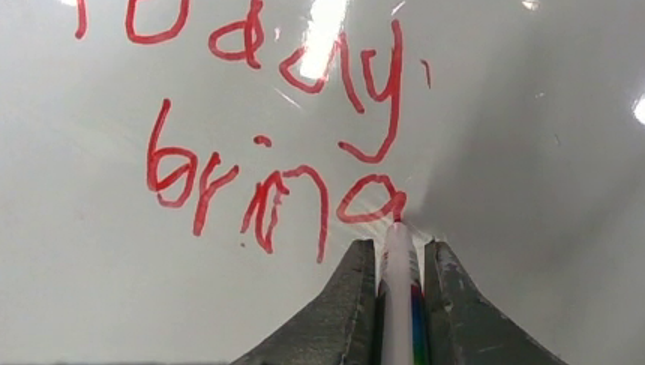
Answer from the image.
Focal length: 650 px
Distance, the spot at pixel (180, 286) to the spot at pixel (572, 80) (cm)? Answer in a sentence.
The spot at pixel (572, 80) lies at a distance from the spot at pixel (180, 286) of about 14.6cm.
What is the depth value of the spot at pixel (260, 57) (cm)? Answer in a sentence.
The z-distance from the camera to the spot at pixel (260, 57) is 20.5cm.
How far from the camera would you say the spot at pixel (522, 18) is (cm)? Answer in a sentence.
Relative to the camera, the spot at pixel (522, 18) sits at a depth of 18.5cm.
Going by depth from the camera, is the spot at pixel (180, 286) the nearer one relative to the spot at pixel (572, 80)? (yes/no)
no
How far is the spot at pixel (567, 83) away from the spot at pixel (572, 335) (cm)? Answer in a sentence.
The vector from the spot at pixel (567, 83) to the spot at pixel (572, 335) has a length of 8.2cm.
